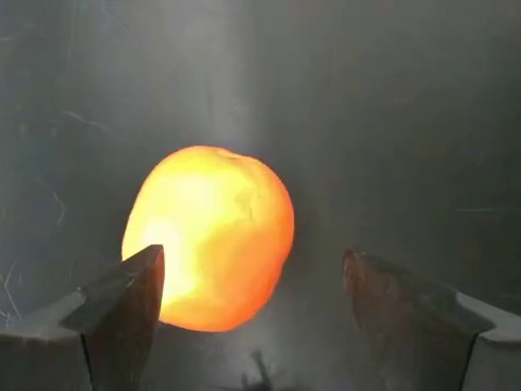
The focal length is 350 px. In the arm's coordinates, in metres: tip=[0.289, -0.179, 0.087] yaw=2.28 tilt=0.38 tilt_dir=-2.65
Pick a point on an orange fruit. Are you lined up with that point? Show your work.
Orange fruit: pixel (211, 238)
Spot straight below the gripper: (250, 255)
Offset right in the image: about -0.015 m
Offset up in the image: about 0.006 m
Image right, in the arm's axes = (cos(yaw), sin(yaw)) = (cos(2.28), sin(2.28)) = (-0.651, 0.759)
Image up, in the arm's axes = (-sin(yaw), cos(yaw)) = (-0.759, -0.651)
Move = offset right * image right + offset up * image up = -0.015 * (-0.651, 0.759) + 0.006 * (-0.759, -0.651) = (0.005, -0.015) m
Goal = tip + move = (0.289, -0.179) + (0.005, -0.015) = (0.294, -0.194) m
Length of the move = sqrt(0.005^2 + (-0.015)^2) = 0.016 m
Lined up (within 0.02 m)? 0.016 < 0.02, so yes
